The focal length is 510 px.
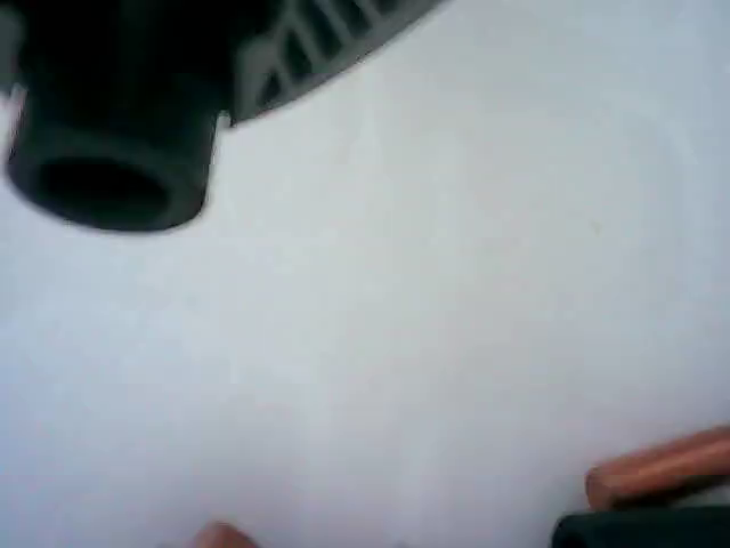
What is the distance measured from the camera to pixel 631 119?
178 mm

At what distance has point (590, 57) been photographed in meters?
0.172

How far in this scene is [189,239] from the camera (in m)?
0.199

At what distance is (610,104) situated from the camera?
0.177 m

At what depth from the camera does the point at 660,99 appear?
0.576 ft

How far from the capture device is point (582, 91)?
0.176m

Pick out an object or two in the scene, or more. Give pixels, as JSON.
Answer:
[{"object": "black hollow sleeve", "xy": [108, 171]}]

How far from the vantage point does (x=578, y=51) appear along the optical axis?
0.563ft
